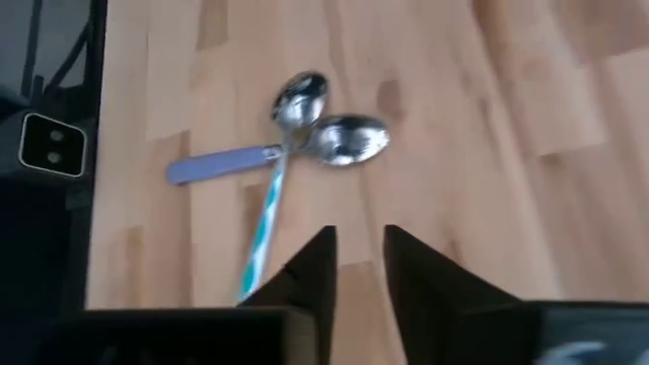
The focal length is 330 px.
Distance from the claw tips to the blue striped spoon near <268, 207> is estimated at 117 mm.
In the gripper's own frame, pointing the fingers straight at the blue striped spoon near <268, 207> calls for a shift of 51 mm to the left and 35 mm down.
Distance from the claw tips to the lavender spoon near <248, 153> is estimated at 144 mm.
